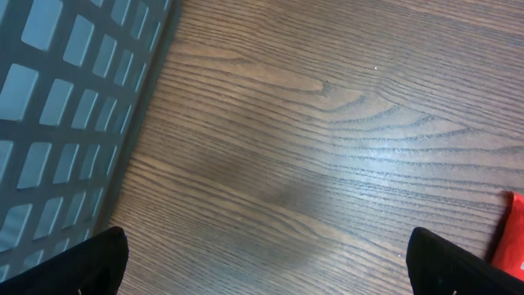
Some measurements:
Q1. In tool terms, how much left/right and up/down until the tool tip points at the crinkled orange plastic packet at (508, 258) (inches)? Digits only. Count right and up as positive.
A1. 7.8, -3.9

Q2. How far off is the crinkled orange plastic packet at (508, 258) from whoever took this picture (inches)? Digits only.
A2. 8.3

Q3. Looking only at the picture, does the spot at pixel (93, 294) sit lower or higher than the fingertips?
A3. lower

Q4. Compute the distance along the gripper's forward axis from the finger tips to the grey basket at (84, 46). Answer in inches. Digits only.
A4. 3.6

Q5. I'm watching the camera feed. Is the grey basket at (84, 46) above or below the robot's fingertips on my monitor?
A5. above

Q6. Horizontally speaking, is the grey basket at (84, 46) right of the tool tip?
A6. nope

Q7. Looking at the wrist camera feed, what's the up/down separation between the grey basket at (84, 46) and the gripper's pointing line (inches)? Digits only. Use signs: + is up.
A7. 2.3

